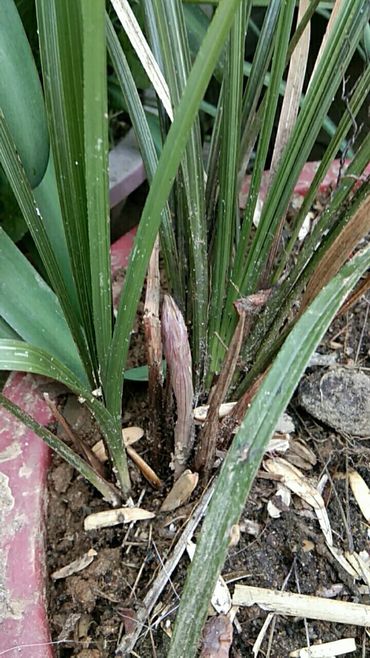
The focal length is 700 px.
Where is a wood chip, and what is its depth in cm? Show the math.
Pixel: (301, 490)
Edges: (275, 457), (332, 544)
Apparent size = √((332 − 275)² + (544 − 457)²) = 104 px
Actual size ≈ 4.6 cm
Distance from the camera = focal length × actual size ÷ apparent size = 700 × 4.6 ÷ 104 = 31.0 cm
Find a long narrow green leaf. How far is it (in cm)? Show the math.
Pixel: (144, 151)
Edges: (107, 15), (182, 299)
Apparent size = √((182 − 107)² + (299 − 15)²) = 294 px
Actual size ≈ 10.9 cm
Distance from the camera = focal length × actual size ÷ apparent size = 700 × 10.9 ÷ 294 = 26.0 cm
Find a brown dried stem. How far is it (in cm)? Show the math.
Pixel: (154, 350)
Edges: (154, 464), (156, 237)
Apparent size = √((156 − 154)² + (464 − 237)²) = 227 px
Actual size ≈ 8.8 cm
Distance from the camera = focal length × actual size ÷ apparent size = 700 × 8.8 ÷ 227 = 27.1 cm
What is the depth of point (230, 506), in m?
0.185
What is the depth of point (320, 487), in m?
0.309
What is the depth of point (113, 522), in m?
0.289
